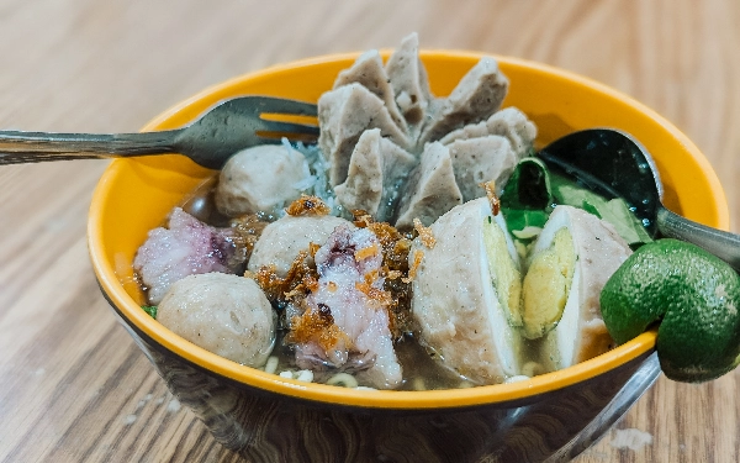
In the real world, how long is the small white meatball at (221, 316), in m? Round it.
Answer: Approximately 0.03 metres.
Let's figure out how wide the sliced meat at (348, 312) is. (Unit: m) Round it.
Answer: My estimate is 0.03 metres.
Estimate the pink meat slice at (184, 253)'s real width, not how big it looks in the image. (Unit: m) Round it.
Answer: Looks like 0.02 metres.
